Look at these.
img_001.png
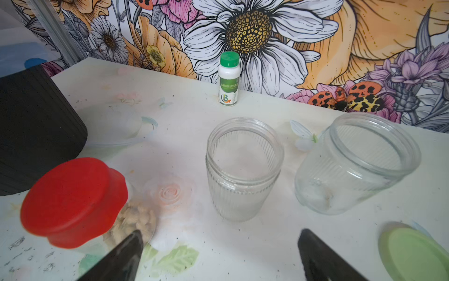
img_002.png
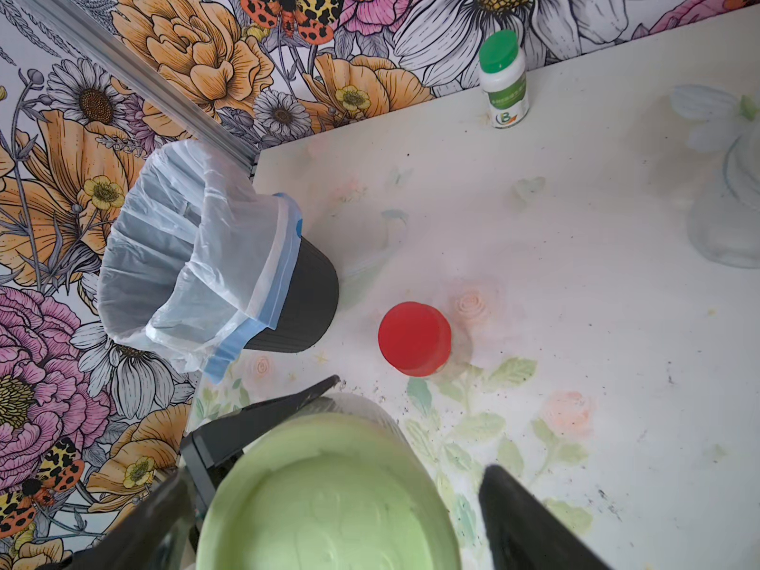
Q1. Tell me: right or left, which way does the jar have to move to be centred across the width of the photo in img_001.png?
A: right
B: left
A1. A

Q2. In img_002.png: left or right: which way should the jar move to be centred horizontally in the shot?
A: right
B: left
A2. B

